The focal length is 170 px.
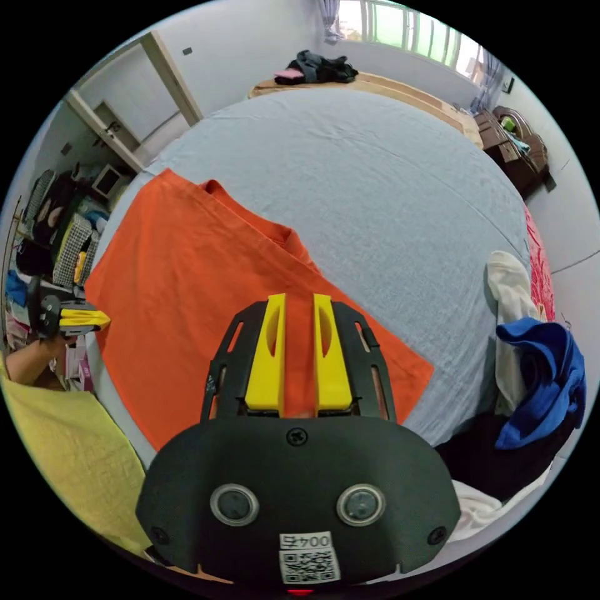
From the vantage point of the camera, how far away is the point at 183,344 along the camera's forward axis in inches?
9.37

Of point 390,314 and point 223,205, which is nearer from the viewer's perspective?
point 390,314

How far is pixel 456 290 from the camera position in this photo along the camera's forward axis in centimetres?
21.3

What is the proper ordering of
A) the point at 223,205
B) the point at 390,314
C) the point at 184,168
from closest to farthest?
the point at 390,314 → the point at 223,205 → the point at 184,168

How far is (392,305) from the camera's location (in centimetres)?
22.1

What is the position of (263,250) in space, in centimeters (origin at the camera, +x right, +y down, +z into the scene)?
(-5.3, -7.8, 23.8)

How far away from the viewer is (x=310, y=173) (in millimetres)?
268

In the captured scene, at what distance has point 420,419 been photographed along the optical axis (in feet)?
0.629

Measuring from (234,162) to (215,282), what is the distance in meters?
0.287

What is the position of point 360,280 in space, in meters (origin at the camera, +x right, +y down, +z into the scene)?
(0.082, -0.035, 0.231)

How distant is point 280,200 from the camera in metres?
0.262

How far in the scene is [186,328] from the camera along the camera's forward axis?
0.240 m

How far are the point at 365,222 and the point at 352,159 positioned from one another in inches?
6.49

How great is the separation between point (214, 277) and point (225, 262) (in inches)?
1.10

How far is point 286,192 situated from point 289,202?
0.087 feet

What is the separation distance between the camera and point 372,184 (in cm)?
25.3

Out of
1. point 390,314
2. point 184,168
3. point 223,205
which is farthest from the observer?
point 184,168

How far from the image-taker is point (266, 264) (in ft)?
0.772

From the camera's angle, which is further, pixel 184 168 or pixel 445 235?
pixel 184 168

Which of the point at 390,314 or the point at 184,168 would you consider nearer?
the point at 390,314

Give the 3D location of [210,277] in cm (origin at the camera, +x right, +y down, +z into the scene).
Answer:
(-13.8, -4.4, 24.6)

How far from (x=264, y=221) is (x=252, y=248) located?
0.046 metres

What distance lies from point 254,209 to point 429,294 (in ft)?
1.021
